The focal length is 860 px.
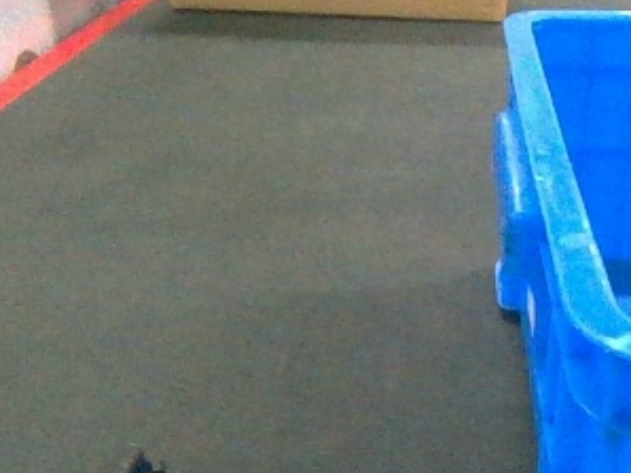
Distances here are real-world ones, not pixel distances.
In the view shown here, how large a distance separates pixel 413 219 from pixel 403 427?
0.243 m

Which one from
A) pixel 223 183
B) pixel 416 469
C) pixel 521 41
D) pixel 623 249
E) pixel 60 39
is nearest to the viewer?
pixel 416 469

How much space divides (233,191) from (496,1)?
58.8cm

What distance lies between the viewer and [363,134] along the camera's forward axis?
809mm

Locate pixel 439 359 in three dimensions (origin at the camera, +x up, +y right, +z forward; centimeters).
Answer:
(-7.0, 7.1, 48.0)

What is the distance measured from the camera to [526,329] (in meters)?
0.473

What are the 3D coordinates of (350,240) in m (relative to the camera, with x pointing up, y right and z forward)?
(-0.004, 0.027, 0.622)

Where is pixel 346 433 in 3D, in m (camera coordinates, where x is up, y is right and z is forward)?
(-0.100, 0.016, 0.432)

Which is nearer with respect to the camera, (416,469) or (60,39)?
(416,469)

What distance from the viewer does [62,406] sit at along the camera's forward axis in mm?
474

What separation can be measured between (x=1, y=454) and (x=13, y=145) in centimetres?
43.4

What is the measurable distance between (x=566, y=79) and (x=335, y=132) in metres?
0.349

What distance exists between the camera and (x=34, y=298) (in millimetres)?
579

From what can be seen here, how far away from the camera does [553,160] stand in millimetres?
311

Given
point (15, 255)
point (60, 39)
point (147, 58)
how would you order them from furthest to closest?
point (60, 39) → point (147, 58) → point (15, 255)

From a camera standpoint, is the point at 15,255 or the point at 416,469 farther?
the point at 15,255

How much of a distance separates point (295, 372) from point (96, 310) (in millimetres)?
149

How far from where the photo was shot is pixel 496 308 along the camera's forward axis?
52.4cm

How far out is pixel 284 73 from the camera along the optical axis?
0.979 metres

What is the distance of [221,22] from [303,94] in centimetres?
31.6

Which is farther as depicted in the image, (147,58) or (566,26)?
(147,58)

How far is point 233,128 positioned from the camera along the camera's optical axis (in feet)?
2.752

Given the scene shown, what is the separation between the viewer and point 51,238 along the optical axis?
65.4 centimetres
